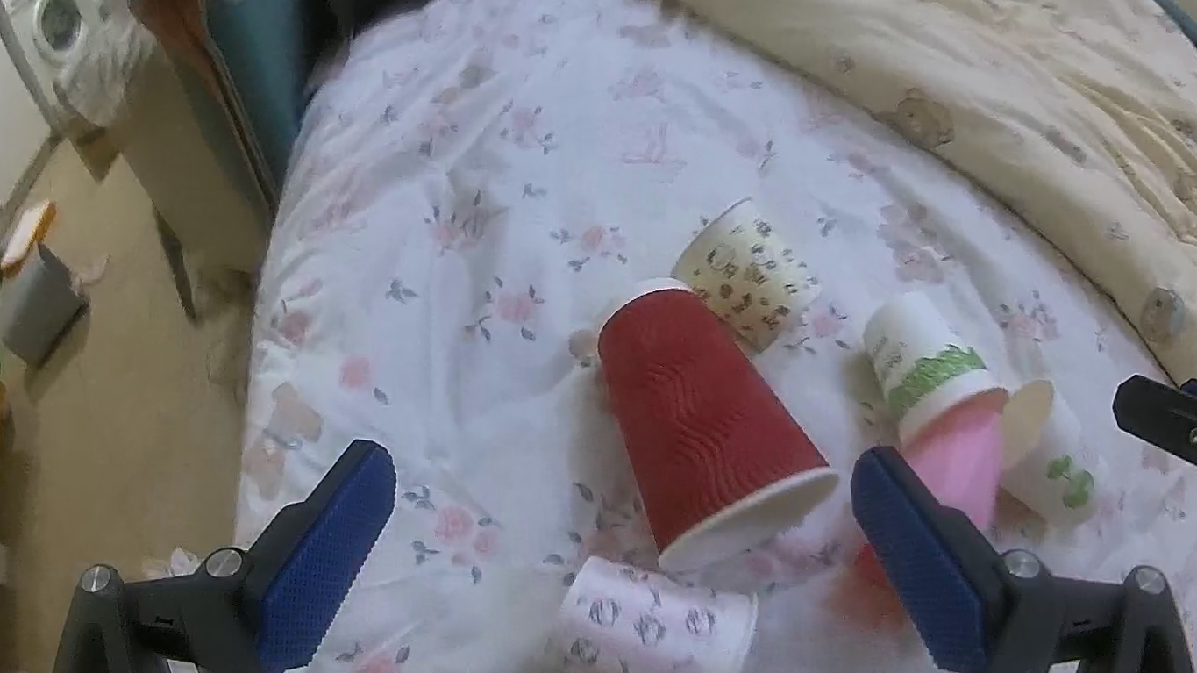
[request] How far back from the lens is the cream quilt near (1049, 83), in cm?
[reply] about 42.3 cm
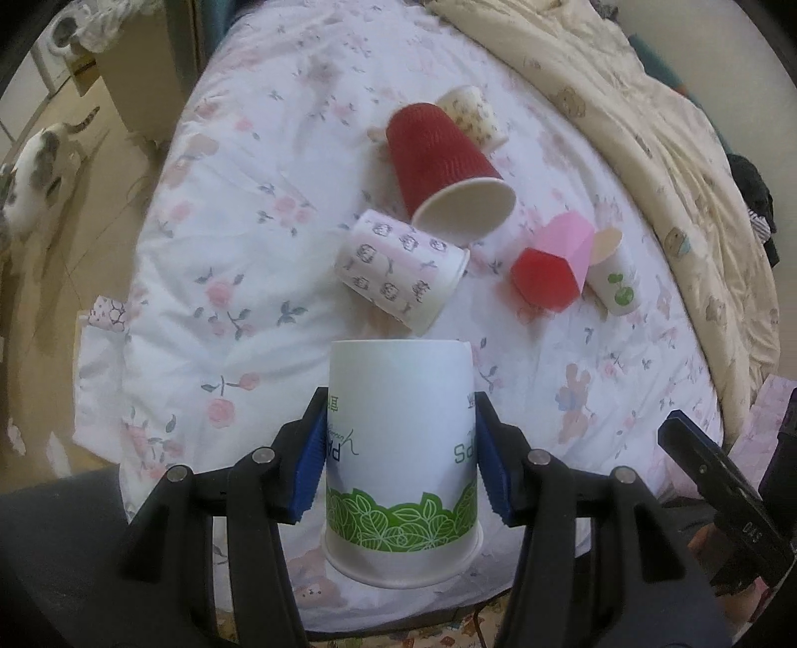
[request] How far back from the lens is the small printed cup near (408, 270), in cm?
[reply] about 17.8 cm
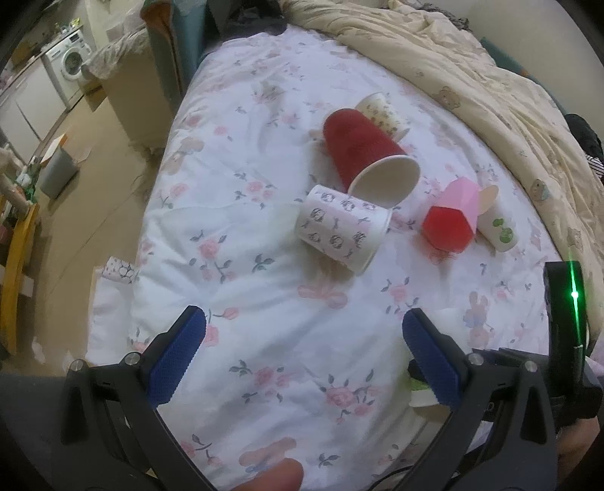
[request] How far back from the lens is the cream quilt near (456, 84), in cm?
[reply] about 35.0 cm
